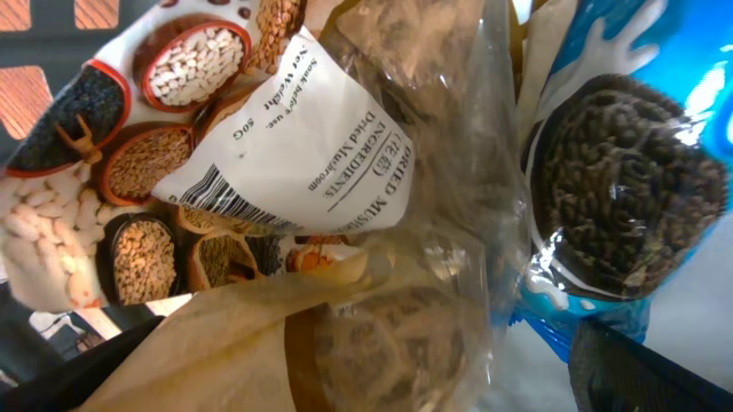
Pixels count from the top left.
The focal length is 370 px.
What's the distance from my viewpoint to the spot at pixel (627, 348)?
75 millimetres or so.

What's the distance from my viewpoint to the spot at pixel (617, 362)?
74 millimetres or so.

What's the distance from my viewpoint to the spot at pixel (526, 341)?
145 millimetres or so.

